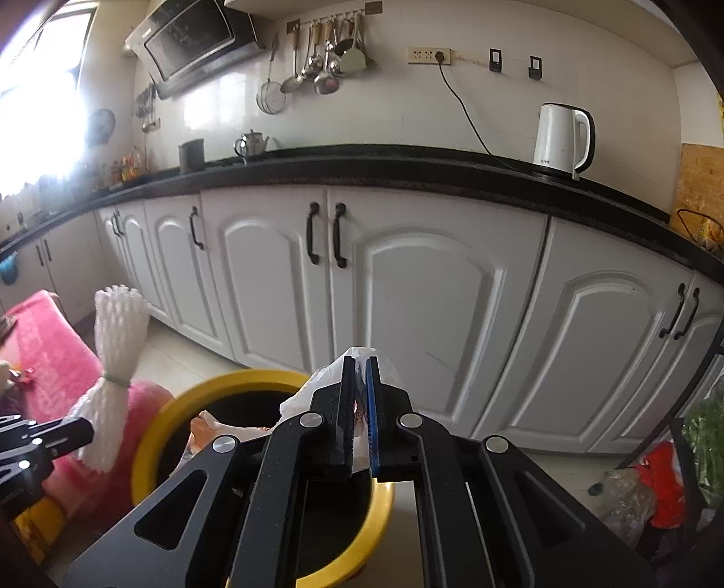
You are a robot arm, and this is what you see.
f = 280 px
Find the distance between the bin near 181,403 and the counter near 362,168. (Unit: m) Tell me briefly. About 0.433 m apart.
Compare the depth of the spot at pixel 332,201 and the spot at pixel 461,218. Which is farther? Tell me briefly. Probably the spot at pixel 332,201.
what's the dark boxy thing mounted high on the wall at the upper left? it's a range hood for the kitchen.
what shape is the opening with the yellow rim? round, like a circle
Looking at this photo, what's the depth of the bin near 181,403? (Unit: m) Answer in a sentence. The bin near 181,403 sits about 0.266 m away.
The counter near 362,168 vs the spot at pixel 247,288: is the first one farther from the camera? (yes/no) No.
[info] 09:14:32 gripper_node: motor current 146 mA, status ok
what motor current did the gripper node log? 146 mA
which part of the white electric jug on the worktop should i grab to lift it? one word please handle
